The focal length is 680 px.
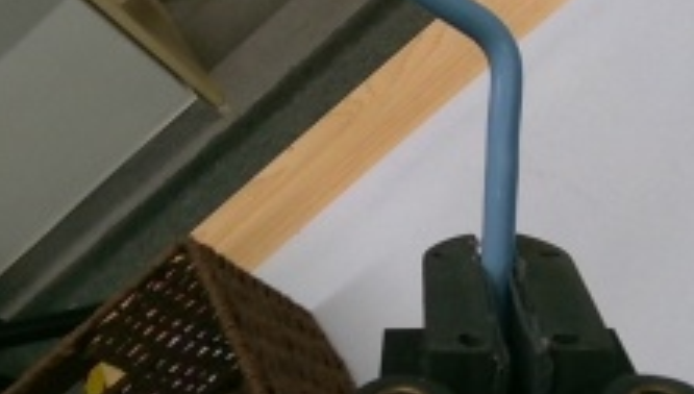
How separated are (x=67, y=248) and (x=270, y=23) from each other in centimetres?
68.0

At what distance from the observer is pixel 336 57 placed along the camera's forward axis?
1.47 meters

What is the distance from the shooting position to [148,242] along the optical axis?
58.72 inches

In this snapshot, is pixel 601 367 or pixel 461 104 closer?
pixel 601 367

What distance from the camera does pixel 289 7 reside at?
1.63 m

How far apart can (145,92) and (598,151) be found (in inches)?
48.16

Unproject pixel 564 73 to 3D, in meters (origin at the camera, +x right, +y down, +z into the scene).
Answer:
(0.144, -0.081, 0.441)

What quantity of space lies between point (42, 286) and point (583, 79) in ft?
4.73

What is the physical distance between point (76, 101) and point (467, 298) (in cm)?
144.3

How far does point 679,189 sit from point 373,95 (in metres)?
0.26

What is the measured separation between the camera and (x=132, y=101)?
1.47 m

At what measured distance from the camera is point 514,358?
0.281ft

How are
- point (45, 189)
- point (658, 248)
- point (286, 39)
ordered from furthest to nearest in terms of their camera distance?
point (286, 39) > point (45, 189) > point (658, 248)

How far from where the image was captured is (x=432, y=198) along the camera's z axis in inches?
17.58

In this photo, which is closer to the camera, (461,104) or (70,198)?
(461,104)

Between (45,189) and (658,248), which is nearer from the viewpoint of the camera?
(658,248)

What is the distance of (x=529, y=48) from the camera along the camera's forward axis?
1.529ft

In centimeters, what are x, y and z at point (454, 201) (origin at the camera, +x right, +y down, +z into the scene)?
(7.1, 0.3, 43.6)

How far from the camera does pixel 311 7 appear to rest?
159.1 cm

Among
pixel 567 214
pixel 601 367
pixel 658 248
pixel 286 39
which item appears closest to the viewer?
pixel 601 367

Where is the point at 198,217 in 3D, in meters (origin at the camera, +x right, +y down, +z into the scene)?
(-0.304, 0.045, 1.457)

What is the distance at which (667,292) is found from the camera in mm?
340

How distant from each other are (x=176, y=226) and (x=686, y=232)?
124.6 cm
